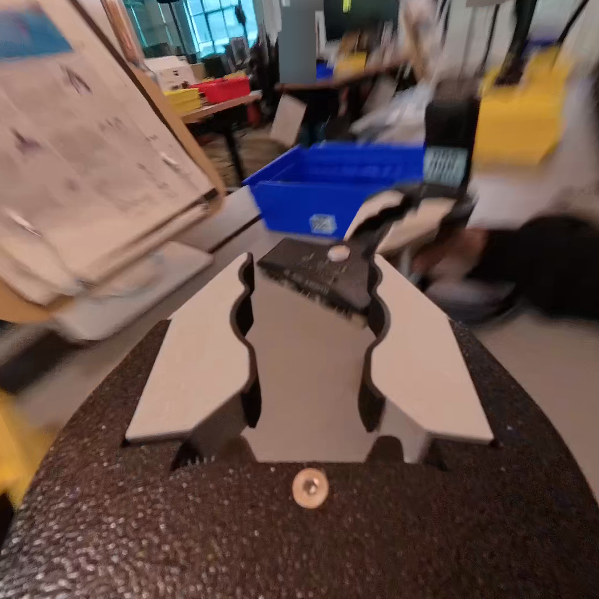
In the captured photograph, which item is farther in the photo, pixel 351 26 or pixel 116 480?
pixel 351 26

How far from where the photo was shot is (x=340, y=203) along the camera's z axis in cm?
44.8

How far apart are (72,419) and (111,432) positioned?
0.034 feet

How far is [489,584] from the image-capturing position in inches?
1.62

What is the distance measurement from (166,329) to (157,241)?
0.344 meters

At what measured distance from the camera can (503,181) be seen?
573 millimetres

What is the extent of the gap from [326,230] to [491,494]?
1.581ft

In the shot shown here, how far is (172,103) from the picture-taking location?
1699mm

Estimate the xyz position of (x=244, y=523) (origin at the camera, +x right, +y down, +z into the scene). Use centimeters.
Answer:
(-0.8, 3.5, 4.8)

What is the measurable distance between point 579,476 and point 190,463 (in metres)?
0.076

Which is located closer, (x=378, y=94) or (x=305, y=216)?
(x=305, y=216)

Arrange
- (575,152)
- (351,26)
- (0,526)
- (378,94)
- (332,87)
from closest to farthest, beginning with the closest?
(0,526) < (575,152) < (332,87) < (378,94) < (351,26)

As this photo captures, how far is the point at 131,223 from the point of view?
1.262 ft

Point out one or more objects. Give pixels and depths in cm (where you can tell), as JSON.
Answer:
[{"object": "blue bin", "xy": [326, 179]}, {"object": "switch", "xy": [314, 278], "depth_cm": 17.6}]

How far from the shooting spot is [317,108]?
3.142m

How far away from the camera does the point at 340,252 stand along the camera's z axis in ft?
0.631

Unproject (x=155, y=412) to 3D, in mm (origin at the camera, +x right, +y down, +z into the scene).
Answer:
(-32, 25, 69)

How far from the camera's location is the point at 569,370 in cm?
26.7
